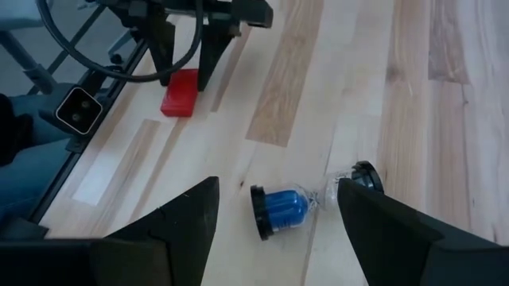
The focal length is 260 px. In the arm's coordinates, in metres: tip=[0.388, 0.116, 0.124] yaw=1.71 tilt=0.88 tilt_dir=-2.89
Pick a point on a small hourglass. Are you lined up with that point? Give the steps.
Small hourglass: at (306, 204)
Spot straight below the gripper: (288, 238)
Gap right in the picture ~ 0.016 m
Gap up in the picture ~ 0.023 m
Picture right, in the arm's axes = (cos(yaw), sin(yaw)) = (cos(1.71), sin(1.71)) = (-0.139, 0.990)
Picture up, in the arm's axes = (-sin(yaw), cos(yaw)) = (-0.990, -0.139)
Move = gap right * picture right + gap up * picture up = 0.016 * (-0.139, 0.990) + 0.023 * (-0.990, -0.139) = (-0.025, 0.013) m
New position = tip + move = (0.388, 0.116) + (-0.025, 0.013) = (0.363, 0.129) m
Length of the move = sqrt((-0.025)**2 + 0.013**2) = 0.028 m
Lined up (within 0.02 m)? 0.028 >= 0.02, so no
